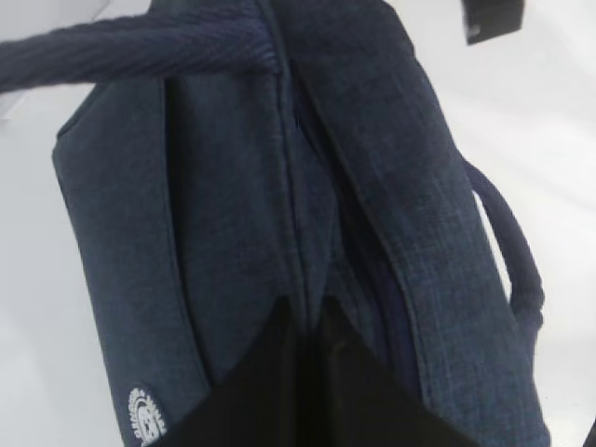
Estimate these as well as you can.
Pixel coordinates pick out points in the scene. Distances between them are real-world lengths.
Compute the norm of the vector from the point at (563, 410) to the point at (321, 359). 39.2 cm
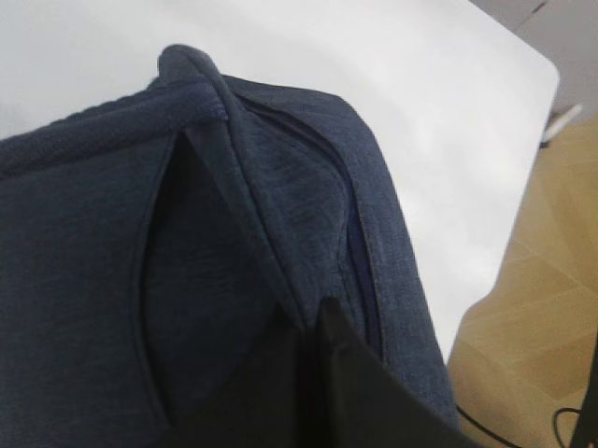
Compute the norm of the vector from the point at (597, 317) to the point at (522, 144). 138.8 cm
